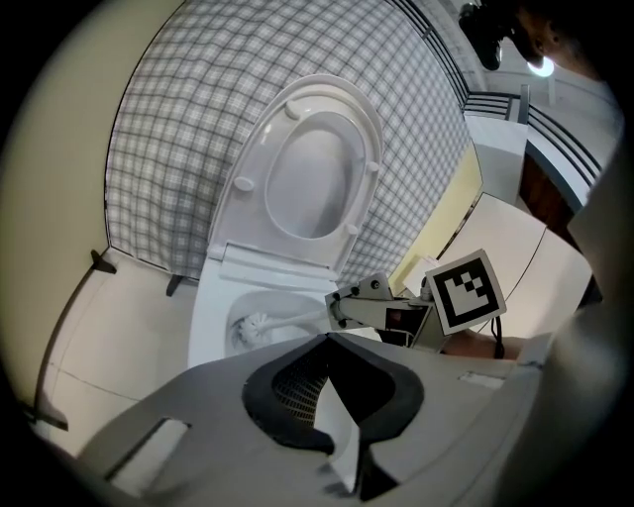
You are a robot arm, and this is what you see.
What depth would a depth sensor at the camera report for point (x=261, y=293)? Close to 32.6 cm.
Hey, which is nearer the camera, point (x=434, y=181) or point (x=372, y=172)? Point (x=372, y=172), I think.
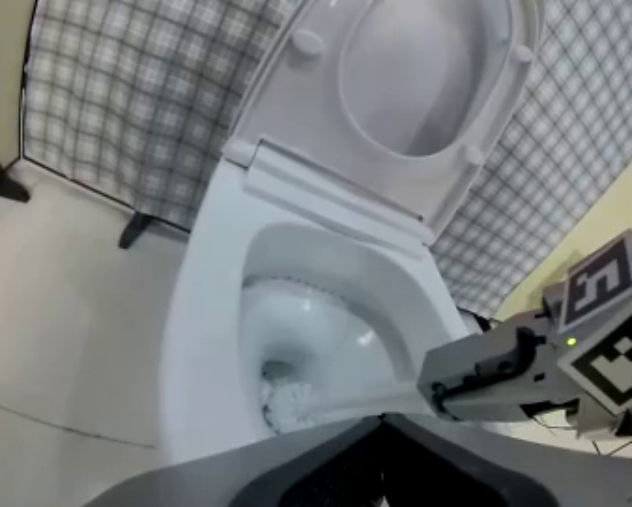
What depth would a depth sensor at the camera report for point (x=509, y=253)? Close to 96.9 cm.
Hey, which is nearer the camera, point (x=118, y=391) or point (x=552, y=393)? Point (x=552, y=393), I think.
